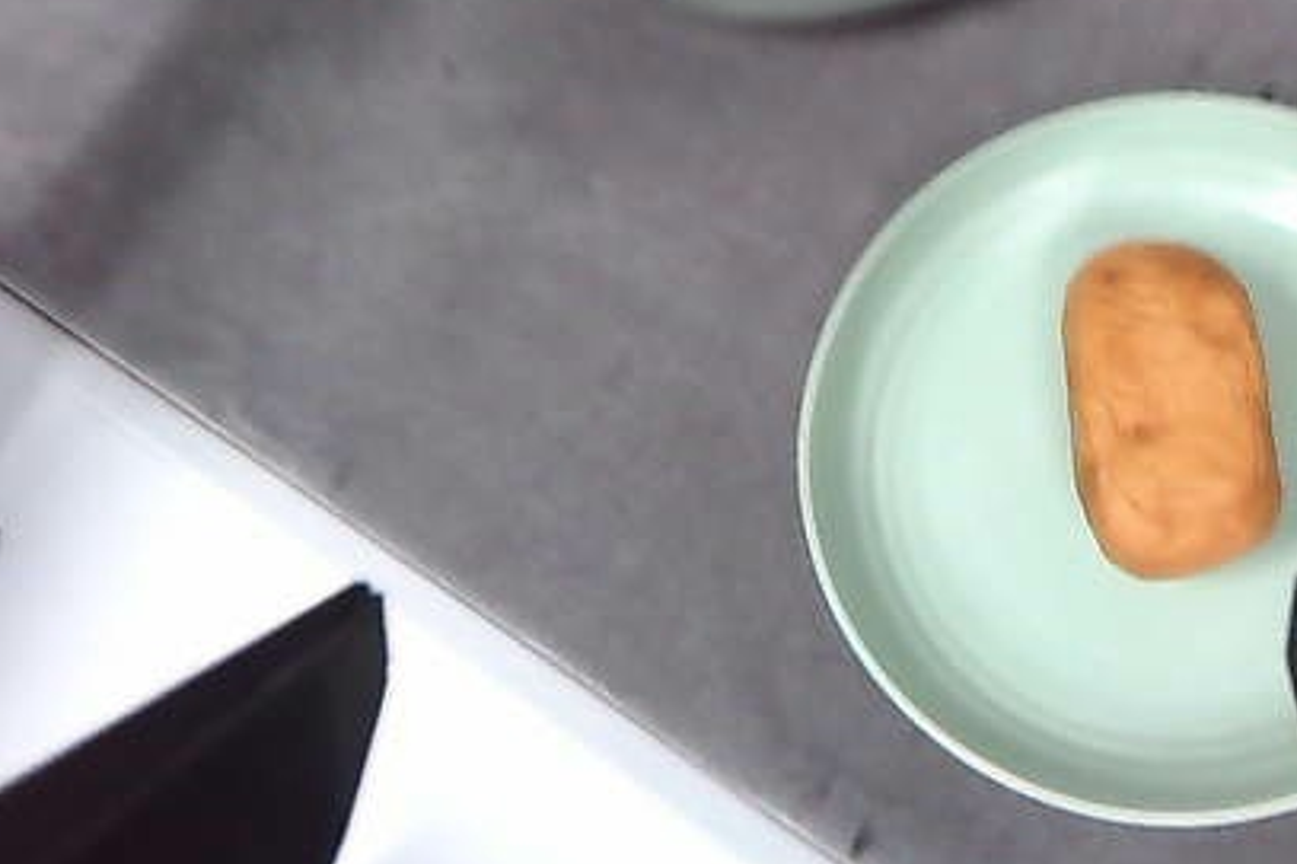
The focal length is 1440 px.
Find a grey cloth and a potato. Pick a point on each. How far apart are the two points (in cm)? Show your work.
Grey cloth: at (489, 234), depth ≈ 51.1 cm
Potato: at (1177, 467), depth ≈ 35.9 cm
Offset in the image plane ≈ 21.8 cm
Depth offset = 51.1 - 35.9 = 15.2 cm
Straight-line distance = √(offset in the image plane² + depth offset²) = √(21.8² + 15.2²) = 26.6 cm
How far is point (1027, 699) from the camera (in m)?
0.388
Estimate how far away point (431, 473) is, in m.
0.481
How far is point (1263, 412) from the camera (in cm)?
36.6
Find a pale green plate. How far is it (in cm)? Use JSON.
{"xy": [1113, 696], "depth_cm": 38.3}
